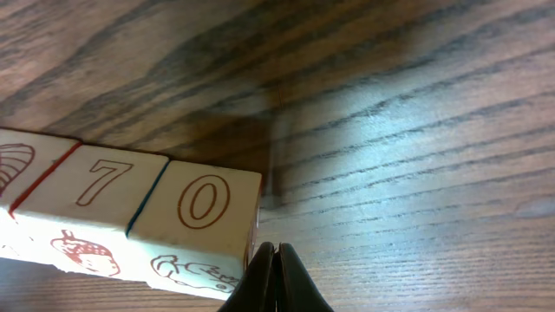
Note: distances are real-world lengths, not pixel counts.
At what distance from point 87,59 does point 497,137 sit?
107mm

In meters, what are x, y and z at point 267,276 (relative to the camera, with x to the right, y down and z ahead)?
(-0.002, 0.030, 0.070)

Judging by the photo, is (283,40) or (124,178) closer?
(283,40)

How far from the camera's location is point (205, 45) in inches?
2.59

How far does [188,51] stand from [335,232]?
0.080m

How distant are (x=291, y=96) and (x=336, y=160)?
0.081ft

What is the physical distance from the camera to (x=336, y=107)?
0.072 meters

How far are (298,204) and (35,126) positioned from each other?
0.090 meters

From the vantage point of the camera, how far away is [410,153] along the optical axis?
0.079 meters

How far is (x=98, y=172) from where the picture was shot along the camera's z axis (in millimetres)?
84

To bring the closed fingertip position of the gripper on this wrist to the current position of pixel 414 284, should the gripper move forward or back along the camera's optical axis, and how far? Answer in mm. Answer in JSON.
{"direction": "forward", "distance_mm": 30}

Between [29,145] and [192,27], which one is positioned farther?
[29,145]

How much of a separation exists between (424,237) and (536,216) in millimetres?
33

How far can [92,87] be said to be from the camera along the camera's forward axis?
7.7 cm

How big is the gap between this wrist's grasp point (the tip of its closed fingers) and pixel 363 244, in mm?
38

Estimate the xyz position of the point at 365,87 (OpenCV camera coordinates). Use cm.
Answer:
(2.2, -1.6, 6.8)

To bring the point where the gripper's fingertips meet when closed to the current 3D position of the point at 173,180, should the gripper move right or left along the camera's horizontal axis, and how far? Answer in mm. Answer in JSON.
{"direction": "left", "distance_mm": 31}

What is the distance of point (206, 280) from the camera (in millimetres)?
80

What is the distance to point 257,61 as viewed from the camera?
2.62 inches

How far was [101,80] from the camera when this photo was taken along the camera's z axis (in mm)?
75

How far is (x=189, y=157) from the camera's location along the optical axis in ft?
0.297

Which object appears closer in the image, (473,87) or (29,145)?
(473,87)

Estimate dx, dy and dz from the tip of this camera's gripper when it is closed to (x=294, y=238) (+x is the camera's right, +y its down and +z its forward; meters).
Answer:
(0.008, -0.001, 0.018)

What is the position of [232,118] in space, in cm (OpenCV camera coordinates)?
(-1.2, -1.0, 7.8)

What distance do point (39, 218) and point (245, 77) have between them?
67 millimetres
